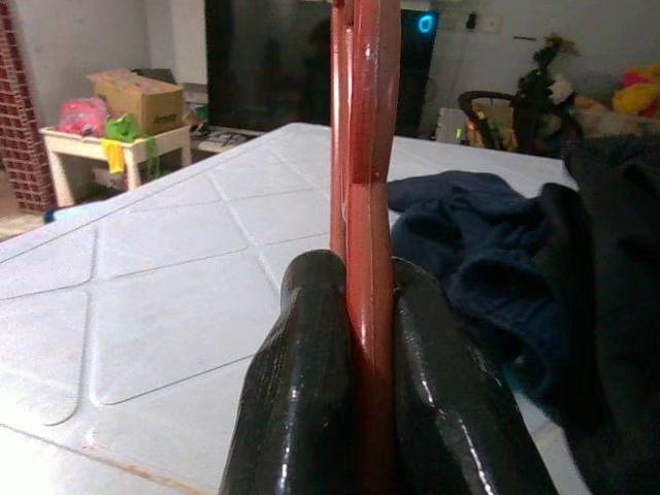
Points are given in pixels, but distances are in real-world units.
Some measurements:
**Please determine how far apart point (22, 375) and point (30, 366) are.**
Around 0.7 centimeters.

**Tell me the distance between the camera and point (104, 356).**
Around 21.9 centimeters.

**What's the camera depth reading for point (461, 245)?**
Around 30.1 centimeters.

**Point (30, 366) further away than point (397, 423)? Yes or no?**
Yes.

